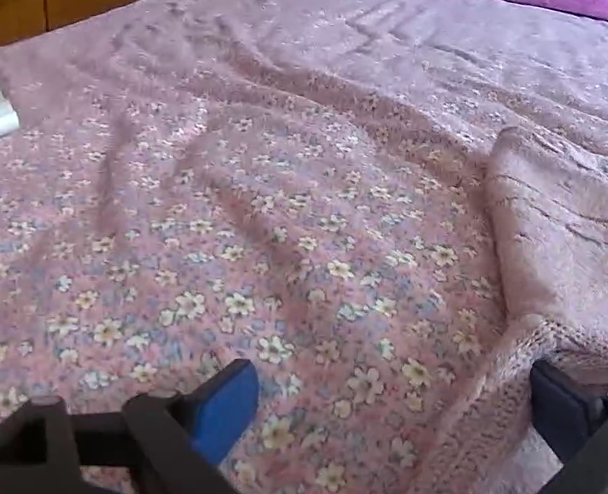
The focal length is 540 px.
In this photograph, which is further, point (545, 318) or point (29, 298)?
point (29, 298)

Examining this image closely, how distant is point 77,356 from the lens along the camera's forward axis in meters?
0.166

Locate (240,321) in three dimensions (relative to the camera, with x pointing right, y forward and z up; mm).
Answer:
(-22, 185, -25)

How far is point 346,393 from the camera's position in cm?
16.0

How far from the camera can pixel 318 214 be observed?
23.5 cm

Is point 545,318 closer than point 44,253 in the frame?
Yes

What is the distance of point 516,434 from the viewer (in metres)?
0.126

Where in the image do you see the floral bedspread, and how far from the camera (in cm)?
[105, 255], 20.9 cm

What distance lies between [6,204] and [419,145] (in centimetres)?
23.3

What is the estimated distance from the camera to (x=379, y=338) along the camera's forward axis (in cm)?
17.7

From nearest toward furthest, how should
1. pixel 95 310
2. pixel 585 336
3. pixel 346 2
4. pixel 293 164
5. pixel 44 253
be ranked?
1. pixel 585 336
2. pixel 95 310
3. pixel 44 253
4. pixel 293 164
5. pixel 346 2

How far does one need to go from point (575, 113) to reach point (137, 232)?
34.1 centimetres

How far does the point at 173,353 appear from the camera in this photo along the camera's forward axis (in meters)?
0.171

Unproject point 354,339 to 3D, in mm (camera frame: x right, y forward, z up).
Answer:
(17, 177, -31)

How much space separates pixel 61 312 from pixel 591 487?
176mm

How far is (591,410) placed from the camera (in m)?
0.093

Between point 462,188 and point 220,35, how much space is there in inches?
13.86

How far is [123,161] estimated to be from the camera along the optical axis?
278 millimetres
